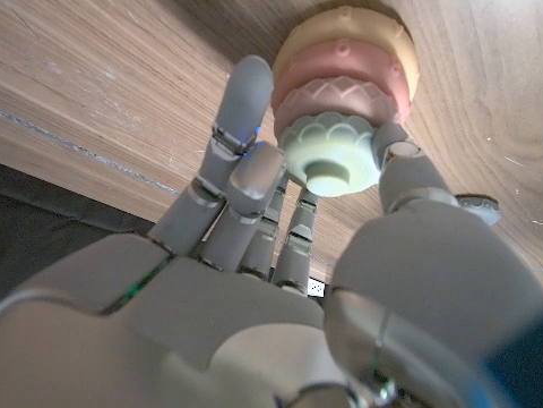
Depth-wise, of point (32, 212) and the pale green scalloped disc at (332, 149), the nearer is the pale green scalloped disc at (332, 149).
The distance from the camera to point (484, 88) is 16.2cm.
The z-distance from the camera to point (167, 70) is 20.3cm.
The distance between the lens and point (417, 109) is 18.5cm.
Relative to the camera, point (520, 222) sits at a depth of 28.9cm.
